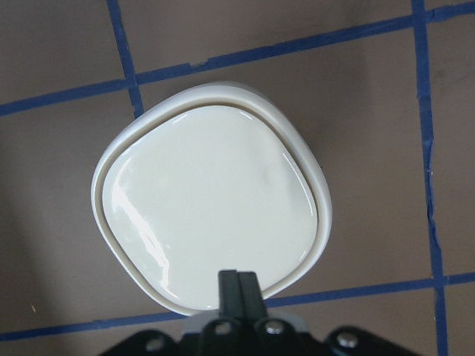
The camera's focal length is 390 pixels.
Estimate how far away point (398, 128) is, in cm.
33.2
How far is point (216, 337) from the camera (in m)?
0.11
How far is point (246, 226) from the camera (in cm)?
22.2
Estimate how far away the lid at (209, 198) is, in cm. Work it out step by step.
Real size ≈ 13.1 cm
Edges: (151, 110), (273, 294)
Size in the image = √((273 - 151)² + (294 - 110)²) = 221 px
Depth = focal length · real size / size in the image = 390 · 13.1 / 221 = 23.1 cm
